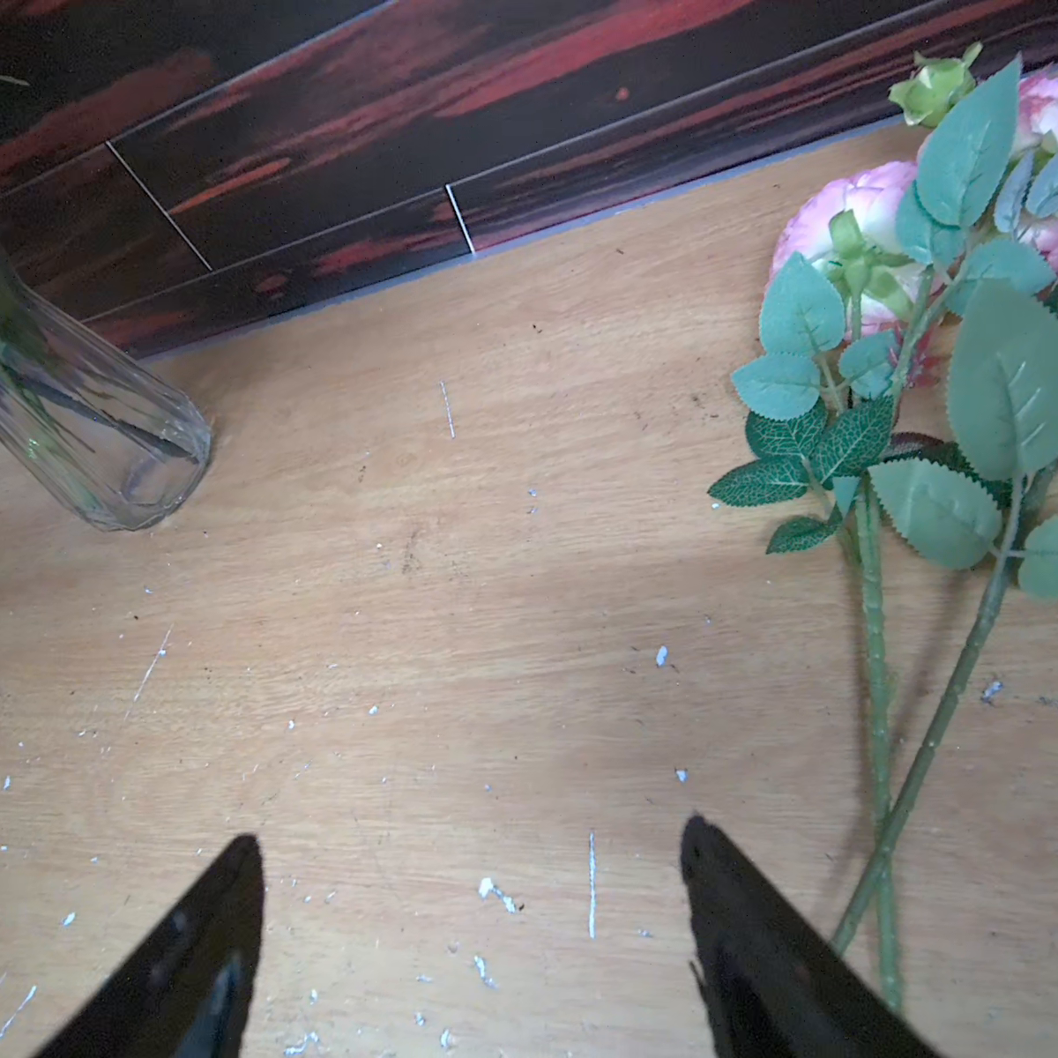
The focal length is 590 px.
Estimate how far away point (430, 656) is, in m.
0.294
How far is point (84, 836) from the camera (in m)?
0.313
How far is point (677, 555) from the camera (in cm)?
27.6
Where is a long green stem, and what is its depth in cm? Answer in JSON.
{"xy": [875, 868], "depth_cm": 18.8}
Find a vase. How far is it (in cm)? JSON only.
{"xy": [100, 428], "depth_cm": 38.5}
